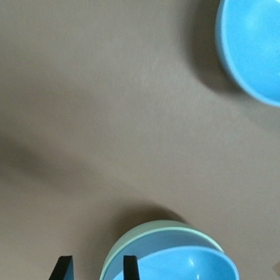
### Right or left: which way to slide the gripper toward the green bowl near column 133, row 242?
Confirmed: right.

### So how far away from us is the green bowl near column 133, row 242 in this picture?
Depth: 26.7 cm.

